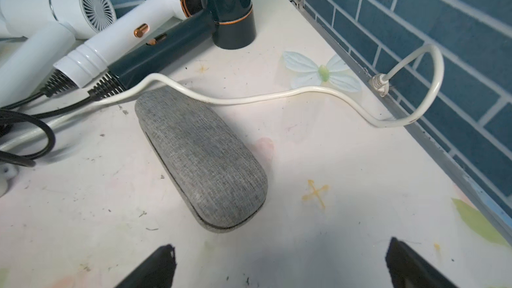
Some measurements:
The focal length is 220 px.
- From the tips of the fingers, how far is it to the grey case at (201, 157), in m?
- 0.103 metres
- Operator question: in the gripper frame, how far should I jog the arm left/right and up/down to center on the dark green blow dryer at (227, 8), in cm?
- left 6.3 centimetres, up 8.7 centimetres
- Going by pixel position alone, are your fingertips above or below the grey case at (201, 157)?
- below
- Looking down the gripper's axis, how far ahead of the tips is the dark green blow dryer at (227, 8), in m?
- 0.256 metres
